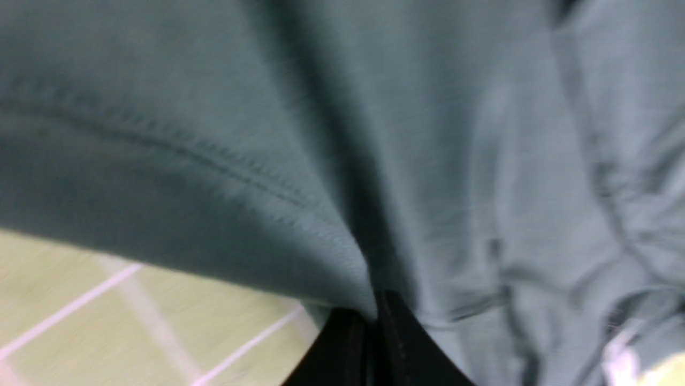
Between the spot at pixel (340, 343) and the spot at pixel (146, 362), what's the distance? (Unit: centimetres)
Answer: 9.6 centimeters
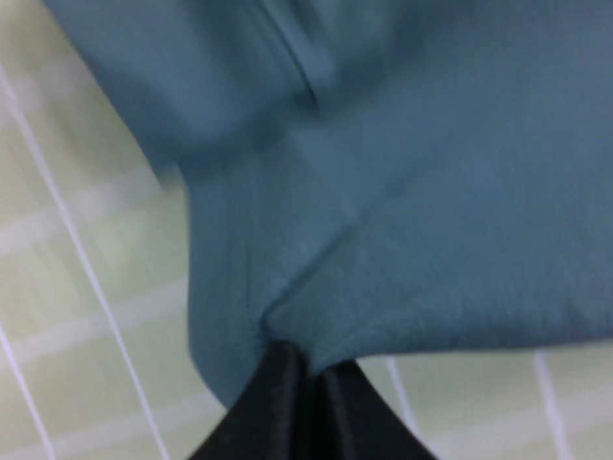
Between the spot at pixel (194, 64) and the spot at pixel (243, 413), what's the distance? (Unit: centimetres)
Answer: 13.5 centimeters
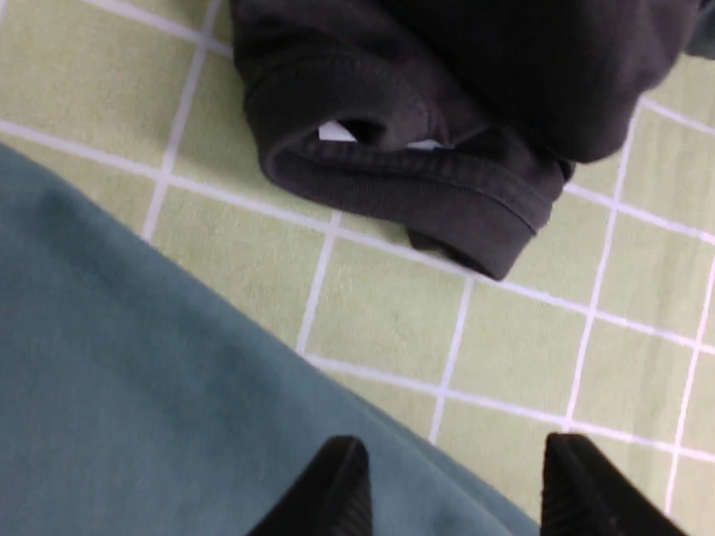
Between the spot at pixel (2, 254) and the spot at pixel (427, 74), what's the distance? (Unit: centimetres)
Answer: 11.8 centimeters
